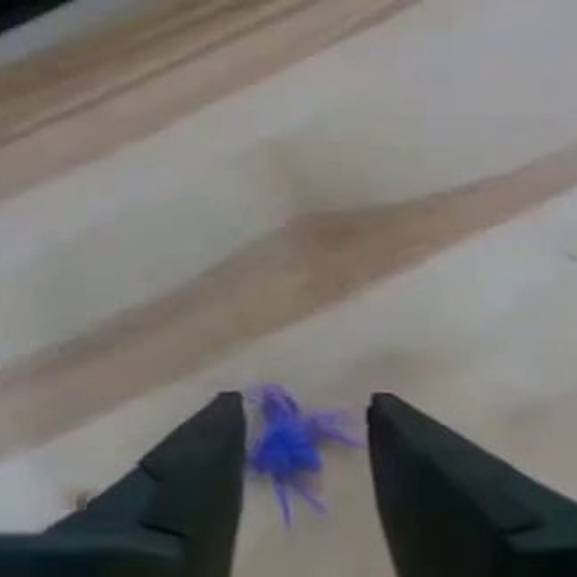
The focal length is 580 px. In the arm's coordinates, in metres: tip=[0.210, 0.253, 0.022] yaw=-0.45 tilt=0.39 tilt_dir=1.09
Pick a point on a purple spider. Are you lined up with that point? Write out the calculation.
Purple spider: pixel (289, 448)
Where the gripper would land: (301, 407)
Gap right in the picture: about -0.003 m
Gap up in the picture: about -0.009 m
Picture right, in the arm's axes = (cos(yaw), sin(yaw)) = (cos(-0.45), sin(-0.45)) = (0.900, -0.435)
Picture up, in the arm's axes = (-sin(yaw), cos(yaw)) = (0.435, 0.900)
Move = gap right * picture right + gap up * picture up = -0.003 * (0.900, -0.435) + (-0.009) * (0.435, 0.900) = (-0.007, -0.007) m
New position = tip + move = (0.210, 0.253) + (-0.007, -0.007) = (0.203, 0.246) m
Distance to move = sqrt((-0.007)^2 + (-0.007)^2) = 0.010 m
Lined up (within 0.02 m)? 0.010 < 0.02, so yes
